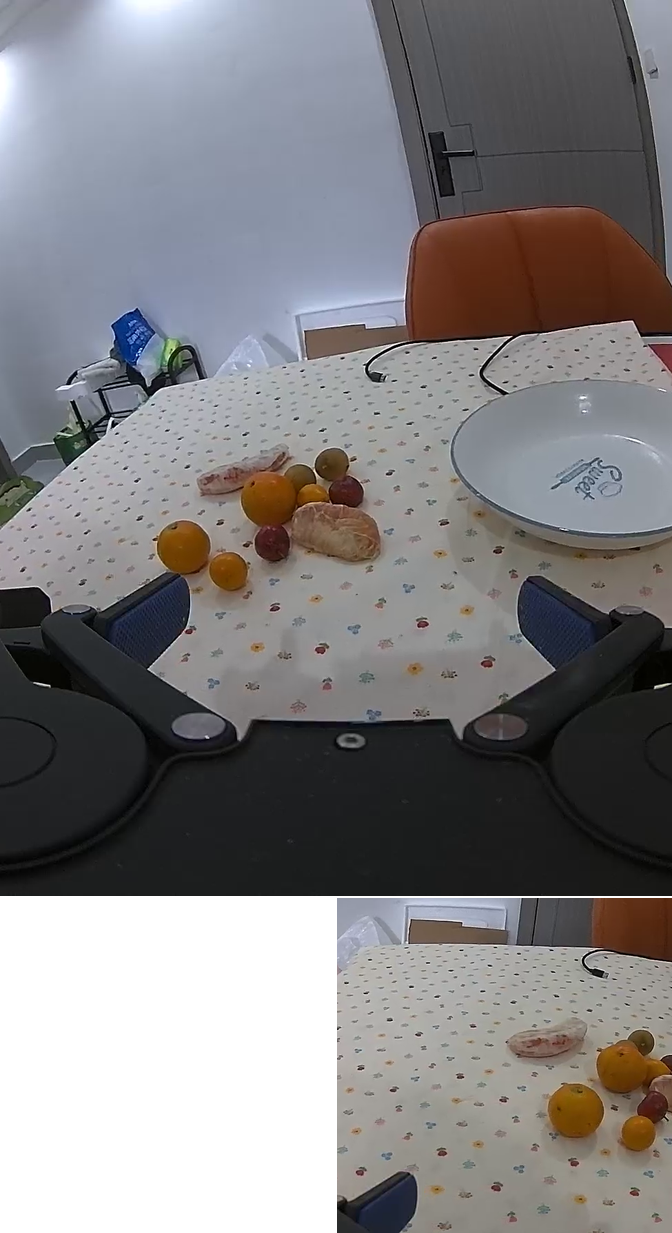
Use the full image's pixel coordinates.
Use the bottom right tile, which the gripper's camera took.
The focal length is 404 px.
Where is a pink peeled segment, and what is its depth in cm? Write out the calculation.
Position in the image: (547, 1038)
Endpoints: (510, 1050), (587, 1031)
Size in the image = √((587 - 510)² + (1050 - 1031)²) = 79 px
Physical size ≈ 7.8 cm
Distance = focal length · physical size / size in the image = 404 · 7.8 / 79 = 39.9 cm
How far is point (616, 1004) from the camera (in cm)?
48.9
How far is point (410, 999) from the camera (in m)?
0.44
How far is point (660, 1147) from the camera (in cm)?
29.3
